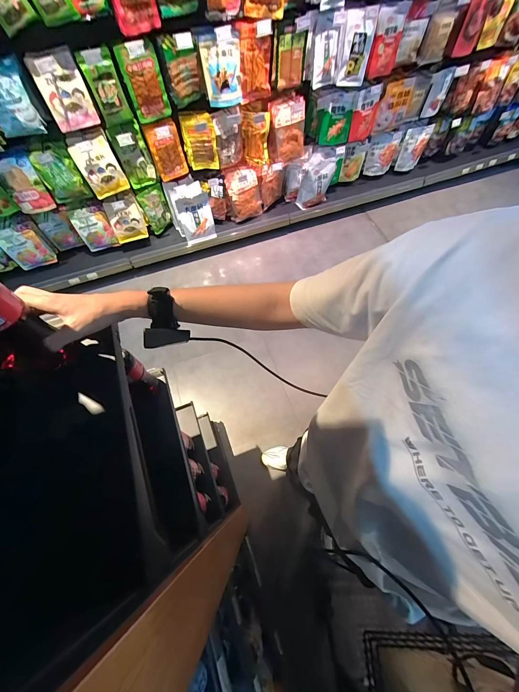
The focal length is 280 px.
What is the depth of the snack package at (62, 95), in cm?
125.8
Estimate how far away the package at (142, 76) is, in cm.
133.1
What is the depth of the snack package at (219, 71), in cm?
139.1
